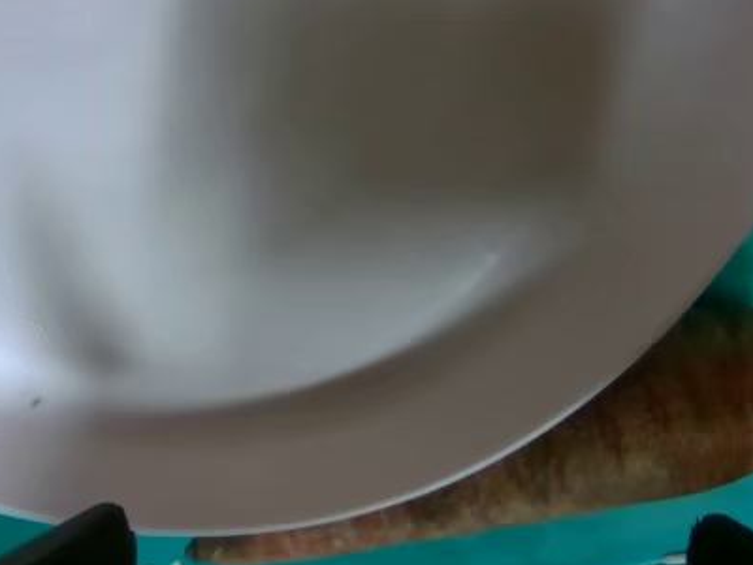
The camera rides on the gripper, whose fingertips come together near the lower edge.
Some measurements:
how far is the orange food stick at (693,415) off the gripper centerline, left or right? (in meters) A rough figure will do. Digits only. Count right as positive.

+0.04

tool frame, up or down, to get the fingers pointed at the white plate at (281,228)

up

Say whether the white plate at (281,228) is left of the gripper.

yes

